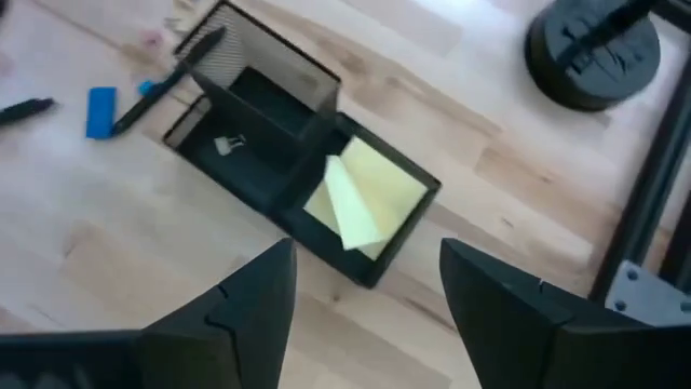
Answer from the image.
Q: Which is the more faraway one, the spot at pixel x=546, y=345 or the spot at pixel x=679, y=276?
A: The spot at pixel x=679, y=276
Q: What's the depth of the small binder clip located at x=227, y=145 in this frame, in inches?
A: Around 12.6 inches
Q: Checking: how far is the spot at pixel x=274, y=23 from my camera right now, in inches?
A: Around 13.7 inches
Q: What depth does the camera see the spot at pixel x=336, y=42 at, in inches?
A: Around 13.8 inches
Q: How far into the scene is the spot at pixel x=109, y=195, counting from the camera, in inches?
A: Around 12.1 inches
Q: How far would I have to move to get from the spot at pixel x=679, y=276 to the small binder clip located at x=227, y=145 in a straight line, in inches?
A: Around 17.1 inches
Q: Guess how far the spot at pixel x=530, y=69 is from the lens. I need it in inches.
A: Around 14.3 inches
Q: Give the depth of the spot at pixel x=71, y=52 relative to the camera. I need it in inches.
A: Around 12.8 inches
